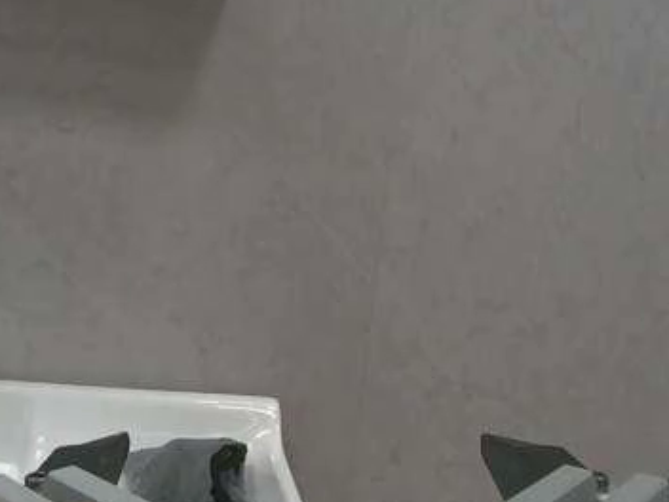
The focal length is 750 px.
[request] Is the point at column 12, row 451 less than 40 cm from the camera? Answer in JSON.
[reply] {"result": false}
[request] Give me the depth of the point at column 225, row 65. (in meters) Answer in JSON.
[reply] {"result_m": 0.646}
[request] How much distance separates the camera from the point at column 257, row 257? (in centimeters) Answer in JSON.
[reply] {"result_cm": 67.5}
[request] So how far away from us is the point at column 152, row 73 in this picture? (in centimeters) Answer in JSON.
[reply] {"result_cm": 63.3}
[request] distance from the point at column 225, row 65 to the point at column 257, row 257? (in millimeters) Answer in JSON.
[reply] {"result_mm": 173}
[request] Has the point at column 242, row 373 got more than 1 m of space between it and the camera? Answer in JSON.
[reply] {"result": false}
